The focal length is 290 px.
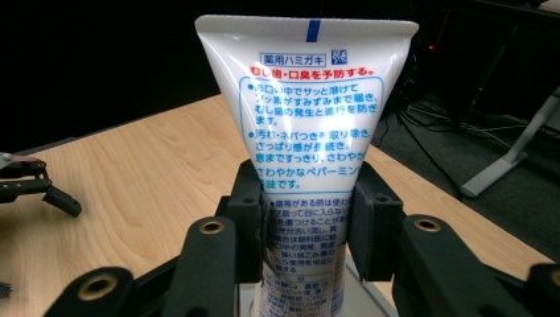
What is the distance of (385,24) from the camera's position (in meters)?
0.07

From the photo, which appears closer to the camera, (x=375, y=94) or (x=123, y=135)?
(x=375, y=94)

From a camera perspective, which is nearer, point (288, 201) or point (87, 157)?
point (288, 201)

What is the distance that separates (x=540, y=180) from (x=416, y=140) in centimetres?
59.0

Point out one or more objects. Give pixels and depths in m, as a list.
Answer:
- tabletop (132,184): 0.380 m

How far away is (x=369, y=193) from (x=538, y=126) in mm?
1680

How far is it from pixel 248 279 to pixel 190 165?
35.4 centimetres

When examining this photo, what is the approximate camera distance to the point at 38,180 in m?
0.31

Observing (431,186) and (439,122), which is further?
(439,122)

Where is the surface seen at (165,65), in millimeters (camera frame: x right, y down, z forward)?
(-463, -378, 1165)

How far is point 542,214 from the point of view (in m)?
1.24

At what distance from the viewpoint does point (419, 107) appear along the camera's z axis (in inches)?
72.75

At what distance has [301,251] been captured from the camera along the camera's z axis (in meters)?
0.08

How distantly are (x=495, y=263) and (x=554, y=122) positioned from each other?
139.7 cm

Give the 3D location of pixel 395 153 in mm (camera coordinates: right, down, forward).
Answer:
(620, -23, 1532)

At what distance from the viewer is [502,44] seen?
4.943ft

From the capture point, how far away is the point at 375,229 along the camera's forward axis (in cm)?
7.3

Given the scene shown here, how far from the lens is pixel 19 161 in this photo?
0.978 ft
